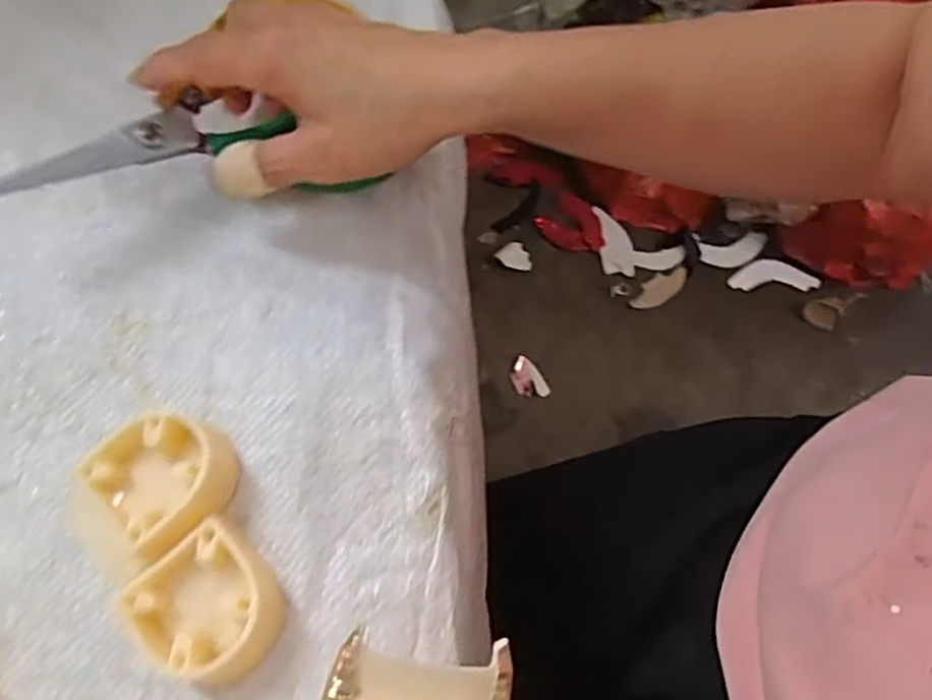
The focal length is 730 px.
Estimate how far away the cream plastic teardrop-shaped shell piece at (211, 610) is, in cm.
26.8
